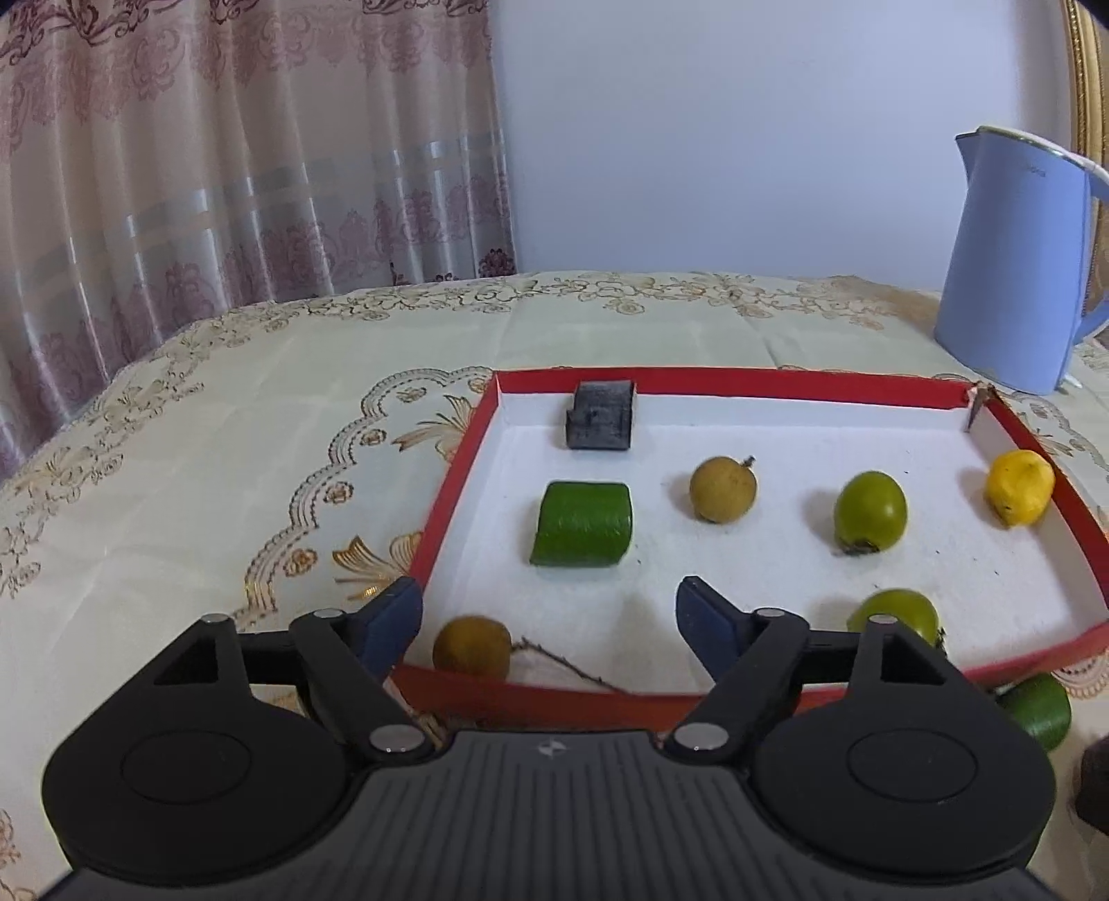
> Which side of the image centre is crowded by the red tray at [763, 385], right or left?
right
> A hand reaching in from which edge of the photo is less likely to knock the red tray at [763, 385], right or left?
left
